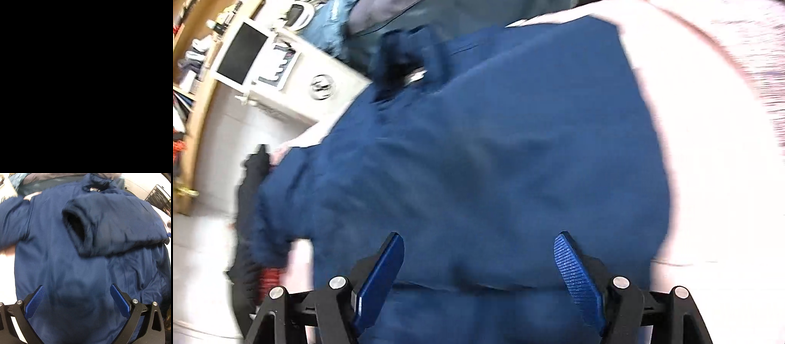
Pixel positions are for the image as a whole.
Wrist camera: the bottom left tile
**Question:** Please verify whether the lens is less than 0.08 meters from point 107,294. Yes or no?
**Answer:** No

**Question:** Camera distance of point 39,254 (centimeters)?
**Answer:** 15.8 centimeters

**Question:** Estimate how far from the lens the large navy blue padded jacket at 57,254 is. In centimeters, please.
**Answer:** 16.1 centimeters

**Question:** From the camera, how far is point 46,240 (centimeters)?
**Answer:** 16.6 centimeters

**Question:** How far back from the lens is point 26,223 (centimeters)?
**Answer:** 15.7 centimeters

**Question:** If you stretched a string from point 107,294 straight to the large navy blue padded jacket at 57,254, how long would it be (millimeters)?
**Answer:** 138 millimeters

